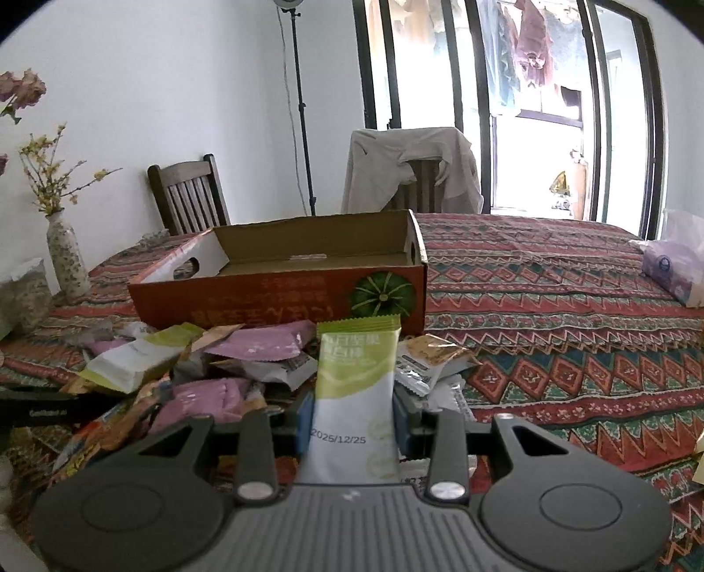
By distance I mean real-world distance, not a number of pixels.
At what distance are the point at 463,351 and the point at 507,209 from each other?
3586mm

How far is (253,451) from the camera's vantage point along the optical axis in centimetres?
6.9

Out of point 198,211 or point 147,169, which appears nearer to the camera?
point 147,169

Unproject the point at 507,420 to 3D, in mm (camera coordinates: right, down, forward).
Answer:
(43, 29, 82)

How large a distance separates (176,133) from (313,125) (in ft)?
3.336

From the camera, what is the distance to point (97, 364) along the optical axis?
0.193m

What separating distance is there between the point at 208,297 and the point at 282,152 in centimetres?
186.7

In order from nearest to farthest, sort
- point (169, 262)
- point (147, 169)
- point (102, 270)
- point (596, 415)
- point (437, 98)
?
point (596, 415) < point (169, 262) < point (102, 270) < point (147, 169) < point (437, 98)

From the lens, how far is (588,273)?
0.394 meters

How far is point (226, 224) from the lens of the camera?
1.259m

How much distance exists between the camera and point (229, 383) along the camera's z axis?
21.7 centimetres

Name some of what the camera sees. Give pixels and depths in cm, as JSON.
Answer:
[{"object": "green-and-white packet", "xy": [354, 396], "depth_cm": 13.4}]

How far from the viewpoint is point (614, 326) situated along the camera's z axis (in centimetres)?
27.7

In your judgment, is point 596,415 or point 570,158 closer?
point 596,415

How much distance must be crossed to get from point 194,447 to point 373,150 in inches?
50.50

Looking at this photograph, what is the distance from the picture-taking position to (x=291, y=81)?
4.869 feet

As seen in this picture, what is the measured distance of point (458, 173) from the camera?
1090 millimetres

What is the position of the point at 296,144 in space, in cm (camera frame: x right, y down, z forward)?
(-33.5, -101.4, 170.9)
